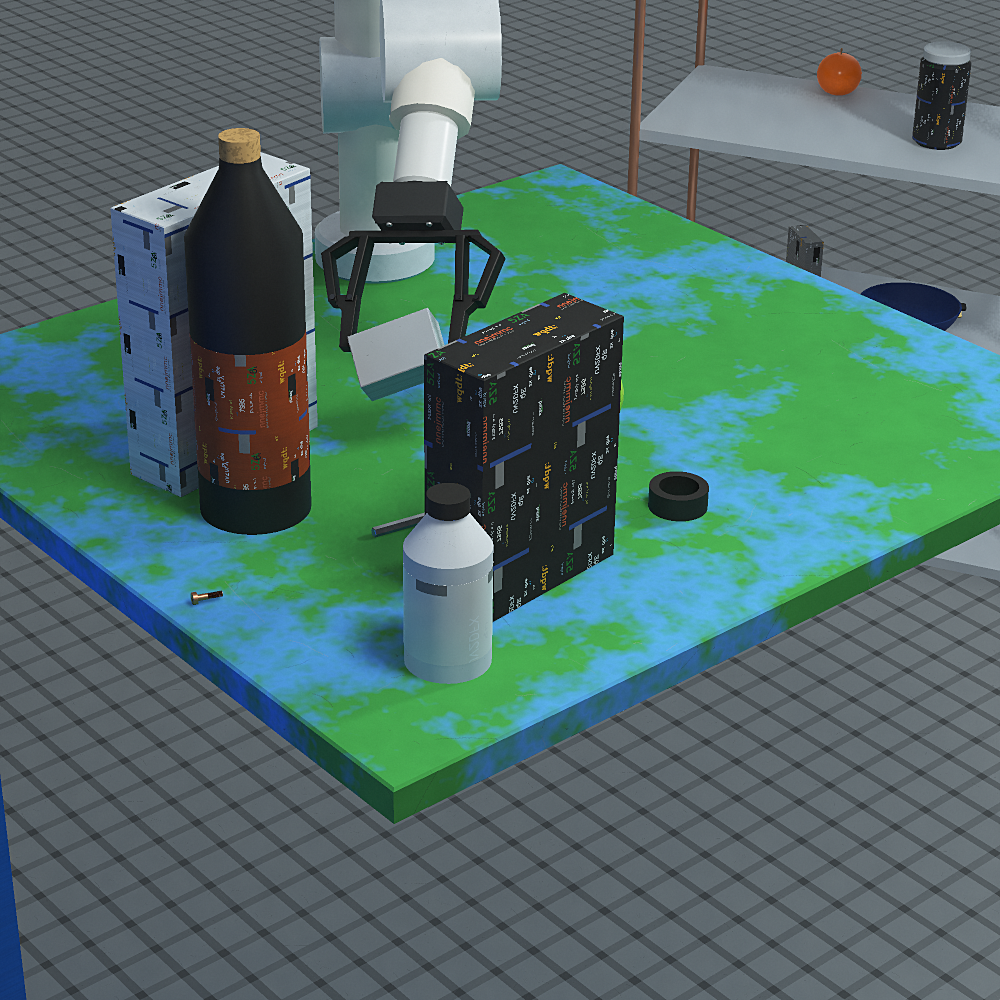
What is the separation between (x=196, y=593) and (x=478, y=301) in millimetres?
339

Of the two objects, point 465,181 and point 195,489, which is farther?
point 465,181

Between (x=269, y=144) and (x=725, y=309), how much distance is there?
10.175 feet

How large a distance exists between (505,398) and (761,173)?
138.10 inches

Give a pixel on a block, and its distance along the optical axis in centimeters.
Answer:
[394,353], 182.5 centimeters

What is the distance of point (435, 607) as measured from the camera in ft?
5.171

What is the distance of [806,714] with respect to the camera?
3.213m

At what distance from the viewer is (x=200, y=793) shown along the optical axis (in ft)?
9.960

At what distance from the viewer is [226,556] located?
175.2 centimetres

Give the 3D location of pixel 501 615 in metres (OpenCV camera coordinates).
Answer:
(0.001, 0.085, 1.680)

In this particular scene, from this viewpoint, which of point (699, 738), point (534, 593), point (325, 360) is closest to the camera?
point (534, 593)

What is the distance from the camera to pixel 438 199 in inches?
72.87

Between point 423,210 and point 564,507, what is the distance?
1.012 feet

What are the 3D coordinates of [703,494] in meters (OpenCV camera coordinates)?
(0.160, -0.004, 1.807)

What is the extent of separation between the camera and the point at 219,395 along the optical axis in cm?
172.5

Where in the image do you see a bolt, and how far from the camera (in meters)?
(204, 596), 1.690 meters

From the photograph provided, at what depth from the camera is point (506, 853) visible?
2.935 metres

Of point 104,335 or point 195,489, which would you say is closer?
point 195,489

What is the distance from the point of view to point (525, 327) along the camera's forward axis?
64.60 inches
